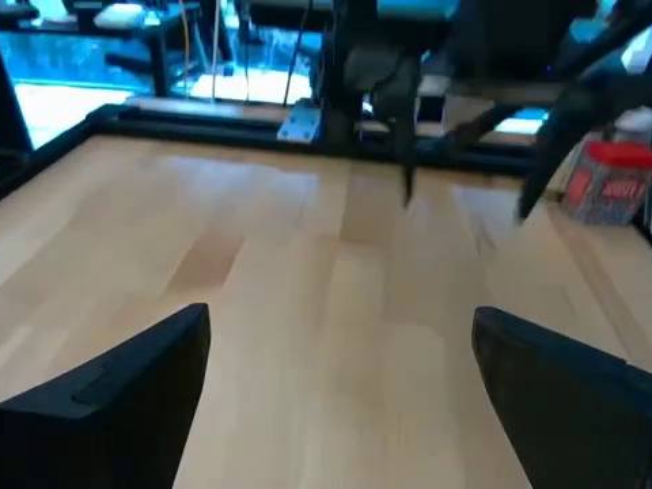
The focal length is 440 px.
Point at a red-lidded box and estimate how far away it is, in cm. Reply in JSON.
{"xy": [617, 167], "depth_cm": 45.7}
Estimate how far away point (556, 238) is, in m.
0.469
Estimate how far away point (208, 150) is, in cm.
61.9
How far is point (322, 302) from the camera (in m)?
0.378
